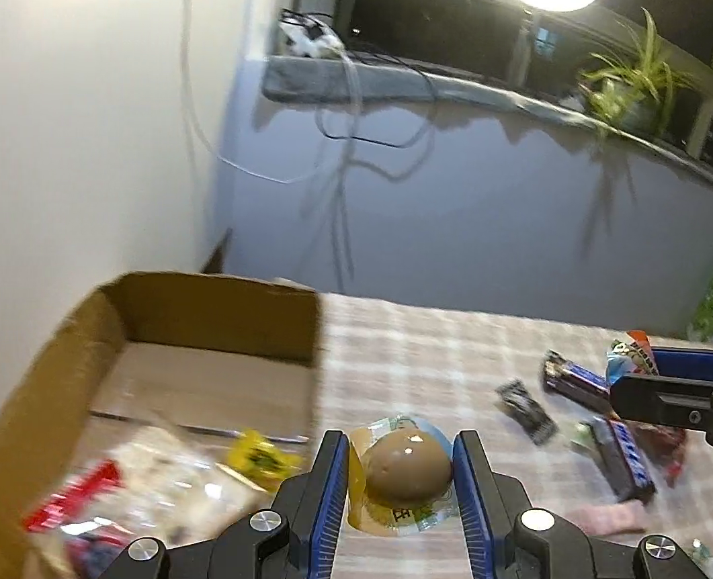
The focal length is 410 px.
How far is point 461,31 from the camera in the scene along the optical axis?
1198 millimetres

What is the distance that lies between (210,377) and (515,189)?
63.7cm

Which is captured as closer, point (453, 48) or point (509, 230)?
point (509, 230)

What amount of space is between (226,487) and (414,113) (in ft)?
2.095

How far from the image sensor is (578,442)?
0.826 ft

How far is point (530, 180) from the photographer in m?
0.697

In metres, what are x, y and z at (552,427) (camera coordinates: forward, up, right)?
(0.268, -0.100, 0.144)

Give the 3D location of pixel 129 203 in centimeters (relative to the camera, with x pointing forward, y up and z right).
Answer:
(37.6, 9.3, -23.6)

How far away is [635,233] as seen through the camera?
0.728 metres

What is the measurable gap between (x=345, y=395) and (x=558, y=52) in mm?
1457

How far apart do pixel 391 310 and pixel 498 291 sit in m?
0.521

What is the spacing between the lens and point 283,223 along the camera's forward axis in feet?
2.528

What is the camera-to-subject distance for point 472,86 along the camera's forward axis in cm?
61.6

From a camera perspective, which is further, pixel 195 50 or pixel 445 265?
pixel 445 265

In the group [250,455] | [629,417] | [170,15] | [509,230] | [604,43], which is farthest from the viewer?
[604,43]

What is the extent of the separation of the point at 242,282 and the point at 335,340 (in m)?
0.094

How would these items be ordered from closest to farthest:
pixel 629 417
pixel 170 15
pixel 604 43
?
pixel 629 417
pixel 170 15
pixel 604 43

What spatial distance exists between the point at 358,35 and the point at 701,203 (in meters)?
1.166

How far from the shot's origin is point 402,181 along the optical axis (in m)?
0.717

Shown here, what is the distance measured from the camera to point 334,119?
0.663m

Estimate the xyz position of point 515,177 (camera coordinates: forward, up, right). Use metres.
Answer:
(0.698, 0.211, 0.283)

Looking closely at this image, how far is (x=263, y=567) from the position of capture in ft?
0.212
